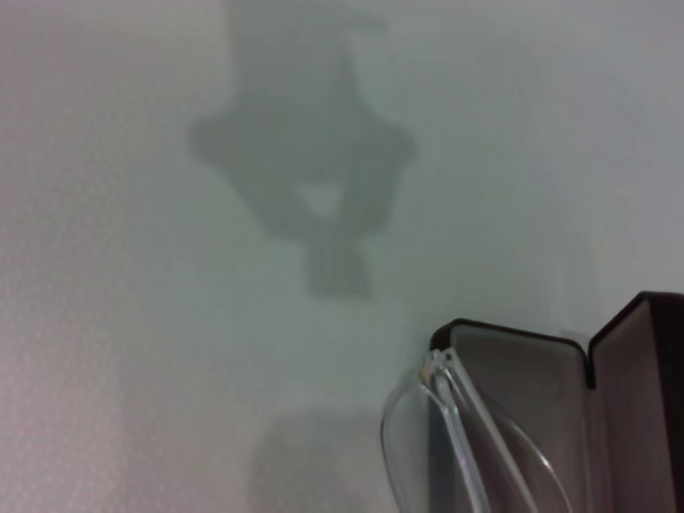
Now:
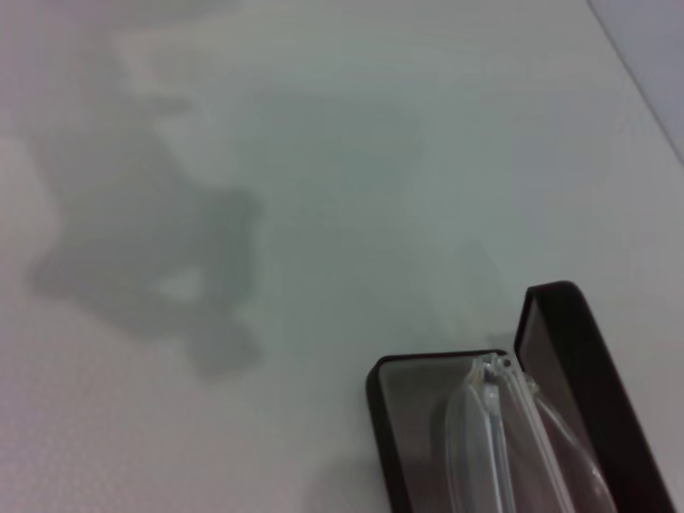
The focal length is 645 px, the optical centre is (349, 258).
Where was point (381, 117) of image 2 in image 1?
[562, 95]
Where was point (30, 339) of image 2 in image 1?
[195, 171]
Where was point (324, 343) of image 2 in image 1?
[444, 286]
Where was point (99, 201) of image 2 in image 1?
[289, 71]
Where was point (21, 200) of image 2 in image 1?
[222, 41]
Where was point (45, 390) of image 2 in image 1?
[195, 222]
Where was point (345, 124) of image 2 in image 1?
[527, 89]
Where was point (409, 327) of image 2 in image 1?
[525, 305]
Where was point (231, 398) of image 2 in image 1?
[348, 299]
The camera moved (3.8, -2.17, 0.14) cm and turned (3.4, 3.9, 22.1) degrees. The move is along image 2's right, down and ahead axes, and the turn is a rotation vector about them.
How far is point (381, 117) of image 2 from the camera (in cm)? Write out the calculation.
Match in image 1: (562, 95)
Lens distortion: small
Without the rotation = (562, 95) rotated by (-3.4, -3.9, -22.1) degrees = (446, 79)
Shift in x = 446 - 381 = 65 px
Pixels from centre = 446 - 349 = 97 px
Depth = (focal length · move right - pixels from centre · move ahead) / shift = (645 · 3.8 - 97 · 0.14) / 65 = (2451 - 13.58) / 65 = 2437.42 / 65 = 37.5 cm
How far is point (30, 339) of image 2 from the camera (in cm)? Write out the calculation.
Match in image 1: (195, 171)
Lens distortion: small
Without the rotation = (195, 171) rotated by (-3.4, -3.9, -22.1) degrees = (135, 281)
Shift in x = 135 - 30 = 105 px
Pixels from centre = 135 - 349 = -214 px
Depth = (focal length · move right - pixels from centre · move ahead) / shift = (645 · 3.8 - (-214) · 0.14) / 105 = (2451 - (-29.96)) / 105 = 2480.96 / 105 = 23.6 cm
